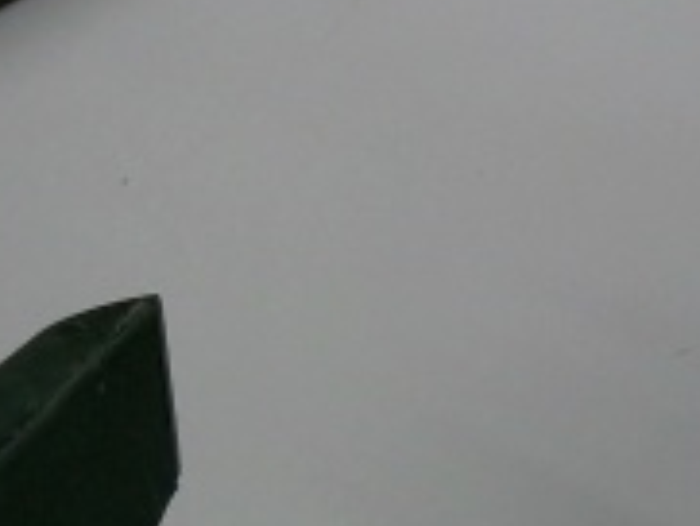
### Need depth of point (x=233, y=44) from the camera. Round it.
That's 0.42 m.

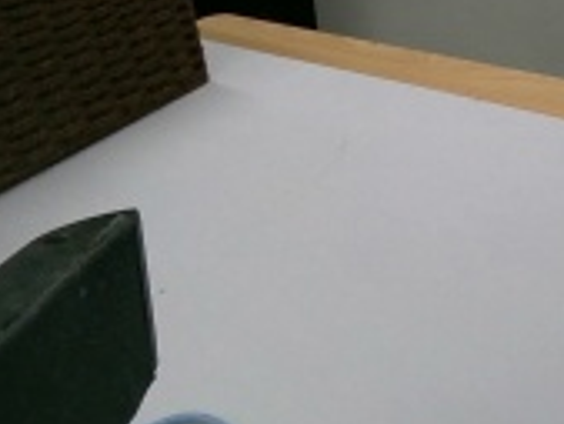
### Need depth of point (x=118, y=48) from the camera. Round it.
That's 0.55 m.

